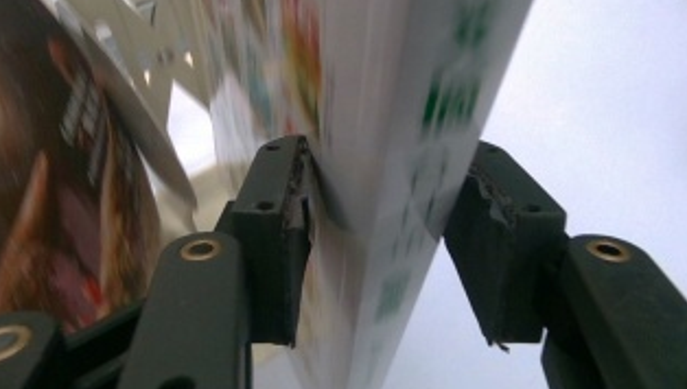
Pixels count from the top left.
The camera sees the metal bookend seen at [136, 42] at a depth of 9 in.
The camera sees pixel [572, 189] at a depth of 12 in.
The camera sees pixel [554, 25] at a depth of 17 in.
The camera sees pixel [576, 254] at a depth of 3 in.
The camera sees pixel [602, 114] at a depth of 14 in.
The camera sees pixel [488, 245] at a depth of 3 in.
